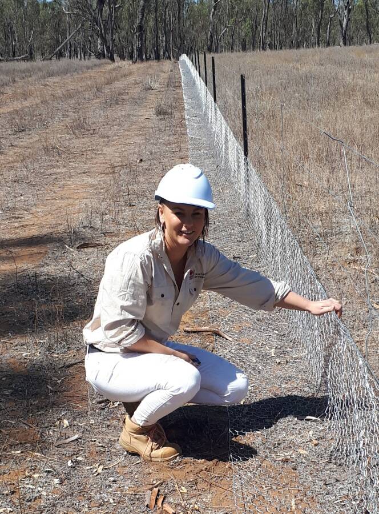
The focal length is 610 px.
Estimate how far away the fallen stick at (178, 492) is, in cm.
257.6
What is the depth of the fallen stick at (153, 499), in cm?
253.1
